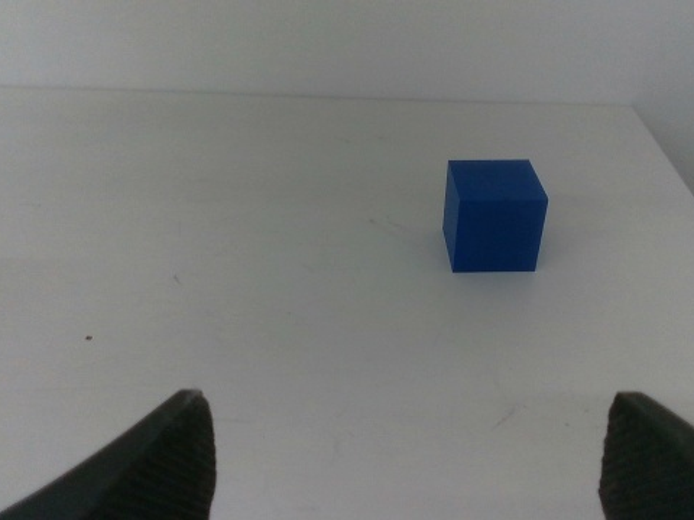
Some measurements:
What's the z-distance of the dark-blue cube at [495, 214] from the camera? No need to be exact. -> 37 cm or so.
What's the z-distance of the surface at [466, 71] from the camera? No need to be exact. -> 60 cm or so.
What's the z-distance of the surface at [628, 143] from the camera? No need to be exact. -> 54 cm or so.
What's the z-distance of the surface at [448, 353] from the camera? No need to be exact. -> 34 cm or so.
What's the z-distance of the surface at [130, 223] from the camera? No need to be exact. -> 44 cm or so.
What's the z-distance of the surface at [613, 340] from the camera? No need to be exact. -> 35 cm or so.
